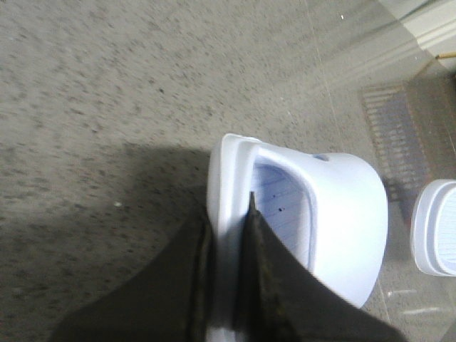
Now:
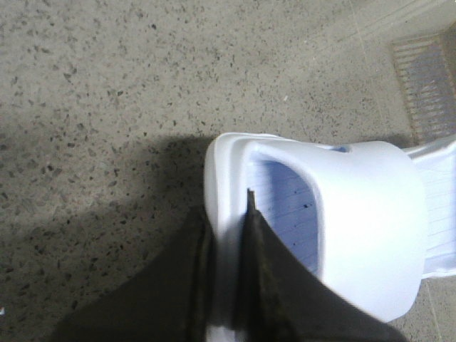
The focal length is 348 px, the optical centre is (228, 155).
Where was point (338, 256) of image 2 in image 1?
hidden
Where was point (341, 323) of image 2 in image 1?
on the gripper
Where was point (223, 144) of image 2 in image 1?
moved
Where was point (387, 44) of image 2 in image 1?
[356, 91]
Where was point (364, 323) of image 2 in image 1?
on the gripper
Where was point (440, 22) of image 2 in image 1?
[405, 72]
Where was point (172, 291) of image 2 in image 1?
on the gripper
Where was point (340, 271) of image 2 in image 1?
hidden
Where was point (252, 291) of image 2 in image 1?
on the gripper
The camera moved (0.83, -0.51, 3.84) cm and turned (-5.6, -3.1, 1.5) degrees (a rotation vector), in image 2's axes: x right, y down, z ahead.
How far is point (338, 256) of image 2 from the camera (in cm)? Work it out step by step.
Match in image 1: hidden, so can't triangulate
Estimated depth ≈ 15.8 cm
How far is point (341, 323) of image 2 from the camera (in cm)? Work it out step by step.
Match in image 1: it moves with the camera, so can't triangulate
Estimated depth ≈ 6.2 cm
